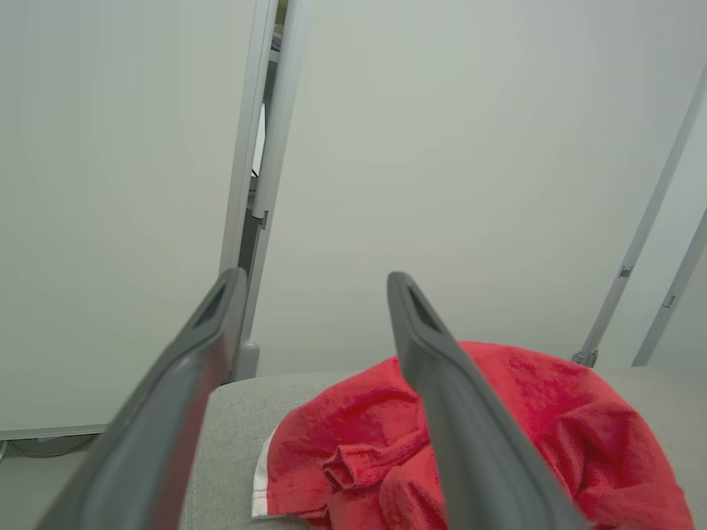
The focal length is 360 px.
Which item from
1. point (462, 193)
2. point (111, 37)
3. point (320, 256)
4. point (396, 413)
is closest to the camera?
point (396, 413)

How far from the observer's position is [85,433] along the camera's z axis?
1.945 ft

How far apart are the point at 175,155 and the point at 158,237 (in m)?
0.129

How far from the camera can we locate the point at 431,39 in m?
0.610

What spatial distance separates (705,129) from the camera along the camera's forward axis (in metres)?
0.958

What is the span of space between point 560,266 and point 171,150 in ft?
3.119

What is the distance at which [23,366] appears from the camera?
510 mm

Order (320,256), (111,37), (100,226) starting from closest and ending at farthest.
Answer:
1. (111,37)
2. (100,226)
3. (320,256)

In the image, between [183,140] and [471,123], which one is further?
[471,123]

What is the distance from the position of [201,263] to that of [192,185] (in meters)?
0.131

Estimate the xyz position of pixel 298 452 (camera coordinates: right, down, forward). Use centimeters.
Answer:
(-4.0, 13.6, 25.8)

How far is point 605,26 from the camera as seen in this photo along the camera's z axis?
2.465 ft

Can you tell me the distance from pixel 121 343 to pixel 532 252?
0.907 metres

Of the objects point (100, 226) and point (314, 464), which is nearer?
point (314, 464)

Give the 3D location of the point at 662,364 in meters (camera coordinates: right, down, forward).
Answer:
(0.887, 0.287, 1.088)

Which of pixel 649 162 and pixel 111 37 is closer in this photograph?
pixel 111 37

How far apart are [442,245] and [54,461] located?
85.5 centimetres

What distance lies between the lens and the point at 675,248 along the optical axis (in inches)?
41.14

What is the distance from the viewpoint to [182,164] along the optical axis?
1.695 ft

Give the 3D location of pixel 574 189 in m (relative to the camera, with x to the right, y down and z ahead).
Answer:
(0.523, -0.180, 0.896)

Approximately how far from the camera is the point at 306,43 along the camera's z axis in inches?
21.03

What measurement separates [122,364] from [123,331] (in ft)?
0.209

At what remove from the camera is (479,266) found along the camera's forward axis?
859 millimetres
